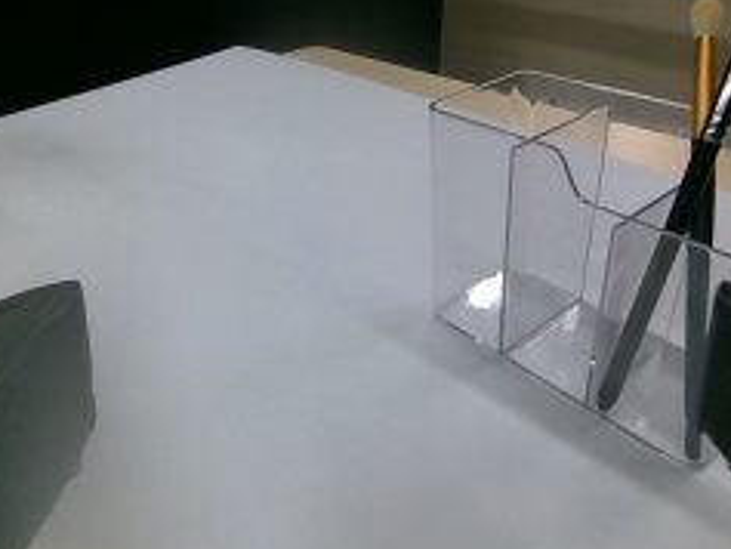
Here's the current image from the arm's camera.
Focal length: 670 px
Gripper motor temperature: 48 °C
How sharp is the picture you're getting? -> Somewhat soft and grainy.
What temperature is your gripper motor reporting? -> My gripper motor is reporting 48 °C.
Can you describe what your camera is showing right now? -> I'm looking at a pale tabletop with a clear plastic divided organizer on the right side, holding a couple of slim brushes. The rest of the surface in front of me is mostly bare, and dark gripper parts show at the left and right edges. Behind the table there is a dark area and a brownish-grey background.
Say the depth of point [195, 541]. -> 21.8cm
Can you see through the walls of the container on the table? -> Yes, they're transparent.
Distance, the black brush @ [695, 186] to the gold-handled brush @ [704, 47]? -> 4.8cm
